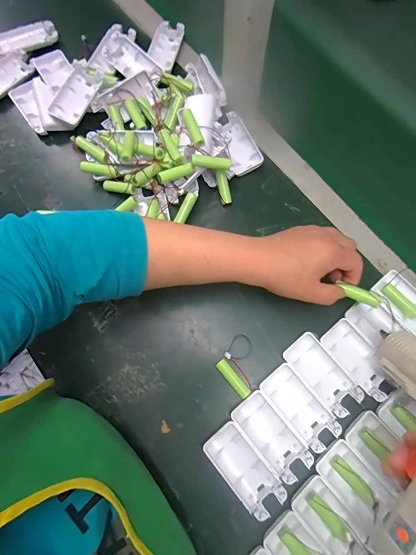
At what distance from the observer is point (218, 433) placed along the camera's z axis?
34.6cm

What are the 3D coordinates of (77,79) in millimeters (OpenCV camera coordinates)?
(-183, -278, 435)

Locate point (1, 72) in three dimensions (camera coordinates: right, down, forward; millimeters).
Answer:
(-317, -315, 475)

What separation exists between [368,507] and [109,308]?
0.360 meters

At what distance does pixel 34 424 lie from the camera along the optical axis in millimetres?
227

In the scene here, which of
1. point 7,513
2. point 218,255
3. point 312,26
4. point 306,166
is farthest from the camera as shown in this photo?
point 312,26

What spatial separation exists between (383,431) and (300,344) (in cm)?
12.4

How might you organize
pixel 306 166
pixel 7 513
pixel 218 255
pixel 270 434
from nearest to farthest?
pixel 7 513
pixel 218 255
pixel 270 434
pixel 306 166

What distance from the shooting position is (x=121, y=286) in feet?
0.956

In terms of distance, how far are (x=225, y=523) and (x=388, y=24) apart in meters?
0.814

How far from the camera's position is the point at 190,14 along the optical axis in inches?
36.03

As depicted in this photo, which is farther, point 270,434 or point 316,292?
point 270,434

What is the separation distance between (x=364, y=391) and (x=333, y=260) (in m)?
0.163

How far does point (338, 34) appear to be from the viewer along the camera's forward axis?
58.8 cm

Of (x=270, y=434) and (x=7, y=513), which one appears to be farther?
(x=270, y=434)

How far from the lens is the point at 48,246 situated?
25.8cm

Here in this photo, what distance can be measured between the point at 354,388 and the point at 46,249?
351 millimetres

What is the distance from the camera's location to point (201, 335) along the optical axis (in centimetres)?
38.5

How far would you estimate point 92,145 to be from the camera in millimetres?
418

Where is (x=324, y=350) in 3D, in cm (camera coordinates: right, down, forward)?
(13.9, 8.8, 37.2)

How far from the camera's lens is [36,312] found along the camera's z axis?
0.829 ft

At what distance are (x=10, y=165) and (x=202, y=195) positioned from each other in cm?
28.4
